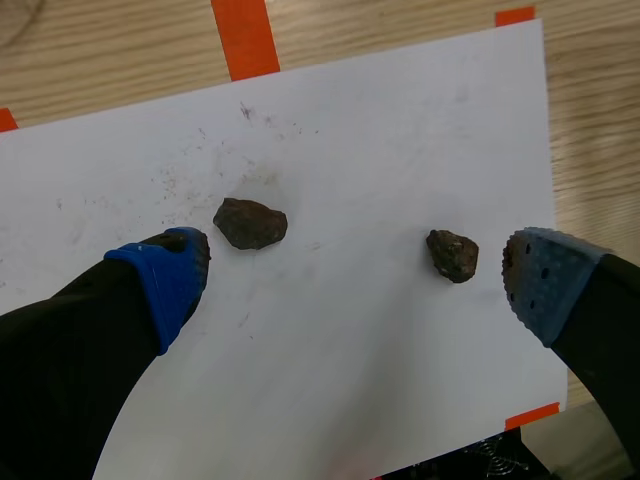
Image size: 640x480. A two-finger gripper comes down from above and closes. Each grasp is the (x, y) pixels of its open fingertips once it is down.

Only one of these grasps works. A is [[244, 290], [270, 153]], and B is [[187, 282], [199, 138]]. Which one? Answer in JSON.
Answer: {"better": "A", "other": "slips"}

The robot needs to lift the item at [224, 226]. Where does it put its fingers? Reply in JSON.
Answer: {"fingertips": [[247, 269], [252, 173]]}

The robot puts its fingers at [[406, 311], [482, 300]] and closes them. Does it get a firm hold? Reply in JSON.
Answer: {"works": false, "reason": "misses"}

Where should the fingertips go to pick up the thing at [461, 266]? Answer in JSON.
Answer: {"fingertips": [[405, 259], [484, 250]]}

